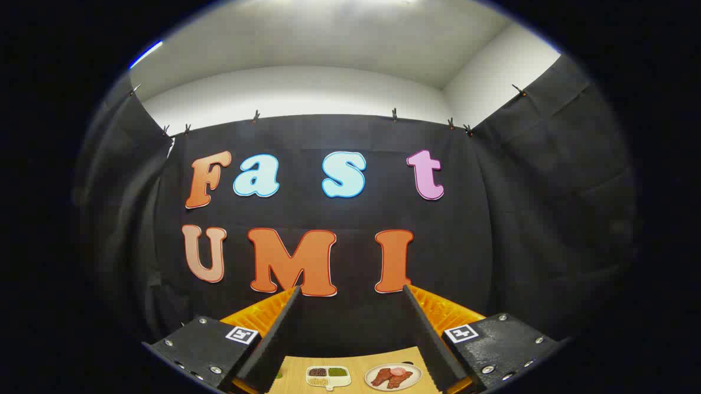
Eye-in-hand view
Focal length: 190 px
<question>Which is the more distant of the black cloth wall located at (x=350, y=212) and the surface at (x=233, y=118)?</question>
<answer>surface at (x=233, y=118)</answer>
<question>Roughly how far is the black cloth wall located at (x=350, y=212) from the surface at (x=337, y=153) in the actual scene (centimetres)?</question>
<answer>31.4</answer>
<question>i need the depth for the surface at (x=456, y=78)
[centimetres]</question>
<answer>172.5</answer>
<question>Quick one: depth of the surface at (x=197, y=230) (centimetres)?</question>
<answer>71.9</answer>
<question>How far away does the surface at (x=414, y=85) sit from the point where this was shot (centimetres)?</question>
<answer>187.6</answer>
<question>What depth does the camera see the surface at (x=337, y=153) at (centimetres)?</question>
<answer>85.7</answer>
